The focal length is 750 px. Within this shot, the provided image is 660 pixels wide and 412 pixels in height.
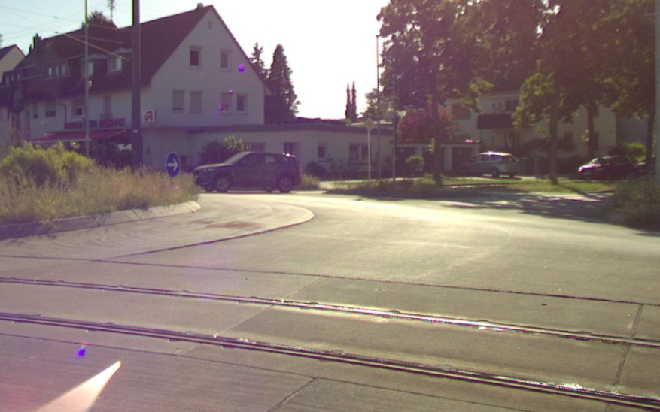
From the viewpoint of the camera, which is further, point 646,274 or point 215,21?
point 215,21

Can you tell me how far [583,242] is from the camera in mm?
11512

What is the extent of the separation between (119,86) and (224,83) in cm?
711

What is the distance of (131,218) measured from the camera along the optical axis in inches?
505

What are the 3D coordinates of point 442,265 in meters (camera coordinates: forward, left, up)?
(8.99, -1.23, -0.64)

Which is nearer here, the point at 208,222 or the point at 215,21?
the point at 208,222

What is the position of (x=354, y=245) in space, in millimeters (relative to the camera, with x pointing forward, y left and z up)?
(10449, -288, -508)

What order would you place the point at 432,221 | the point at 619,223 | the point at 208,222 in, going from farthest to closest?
the point at 619,223
the point at 432,221
the point at 208,222

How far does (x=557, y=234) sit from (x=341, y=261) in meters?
5.00

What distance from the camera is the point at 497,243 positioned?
11.1 metres

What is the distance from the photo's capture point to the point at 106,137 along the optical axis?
4742 cm

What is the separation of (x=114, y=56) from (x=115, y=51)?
36cm

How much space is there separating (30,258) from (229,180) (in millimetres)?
20433

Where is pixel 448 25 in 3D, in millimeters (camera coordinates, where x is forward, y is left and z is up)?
(41469, -6226, 9458)

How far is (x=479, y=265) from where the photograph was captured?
8.98m

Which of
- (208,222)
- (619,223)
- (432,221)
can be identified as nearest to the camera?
(208,222)

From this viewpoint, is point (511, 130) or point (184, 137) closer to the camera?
point (184, 137)

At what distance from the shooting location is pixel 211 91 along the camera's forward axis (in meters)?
47.6

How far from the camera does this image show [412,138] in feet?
214

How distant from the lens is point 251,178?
2971 centimetres

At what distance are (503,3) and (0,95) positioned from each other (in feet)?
137

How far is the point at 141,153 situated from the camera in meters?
44.8

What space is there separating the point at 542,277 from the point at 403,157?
45.3 metres
